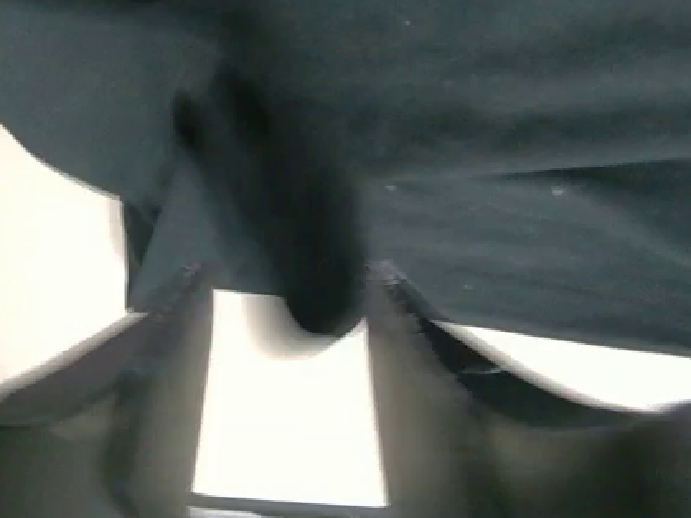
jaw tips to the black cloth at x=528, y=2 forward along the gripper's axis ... 0.084 m
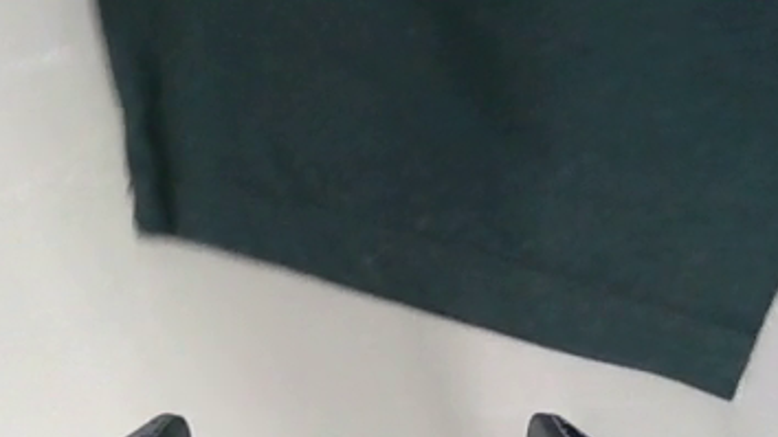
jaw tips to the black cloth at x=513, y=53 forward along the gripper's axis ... 0.123 m
